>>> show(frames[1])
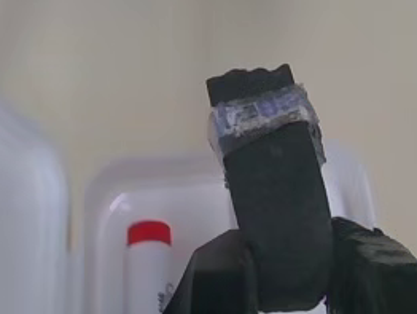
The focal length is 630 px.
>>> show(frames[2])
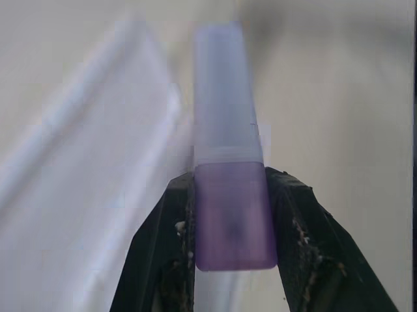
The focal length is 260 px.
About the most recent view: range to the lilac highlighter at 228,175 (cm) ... 9.0
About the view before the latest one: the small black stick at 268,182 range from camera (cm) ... 8.8
